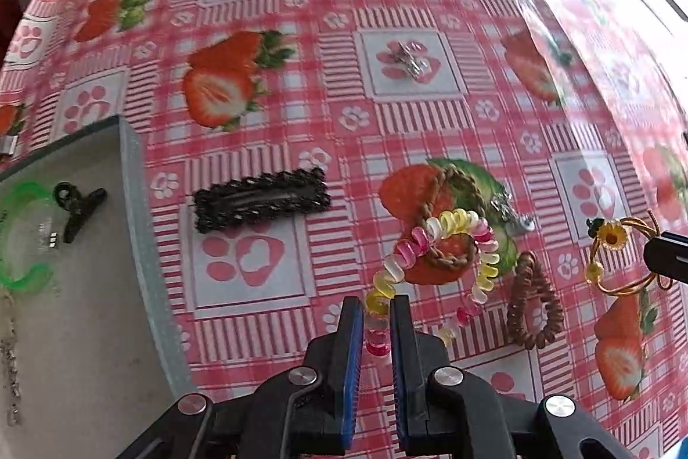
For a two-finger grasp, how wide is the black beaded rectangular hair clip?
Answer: About 2.7 centimeters
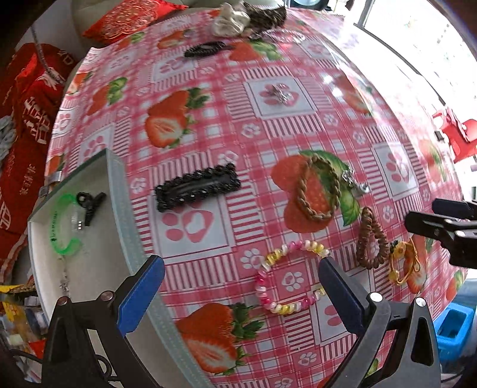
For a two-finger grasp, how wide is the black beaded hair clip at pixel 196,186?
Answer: About 2.8 centimeters
